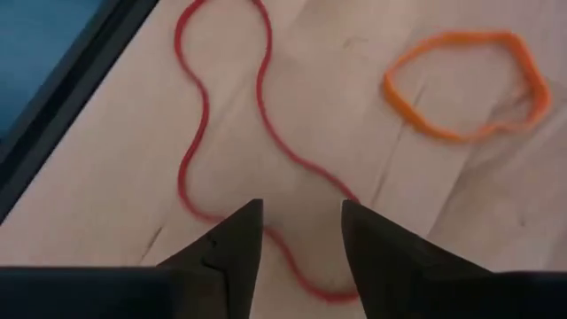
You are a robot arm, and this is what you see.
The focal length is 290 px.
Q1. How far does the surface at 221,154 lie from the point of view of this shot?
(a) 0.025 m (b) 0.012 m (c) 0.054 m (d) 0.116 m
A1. d

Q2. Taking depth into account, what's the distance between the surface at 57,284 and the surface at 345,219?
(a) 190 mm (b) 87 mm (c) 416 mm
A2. b

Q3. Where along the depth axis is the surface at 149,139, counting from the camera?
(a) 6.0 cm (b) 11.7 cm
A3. b

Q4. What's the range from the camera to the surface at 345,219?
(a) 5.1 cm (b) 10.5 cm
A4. b

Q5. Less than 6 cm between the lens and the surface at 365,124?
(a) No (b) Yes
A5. a

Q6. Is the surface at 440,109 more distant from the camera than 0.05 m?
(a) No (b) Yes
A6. b

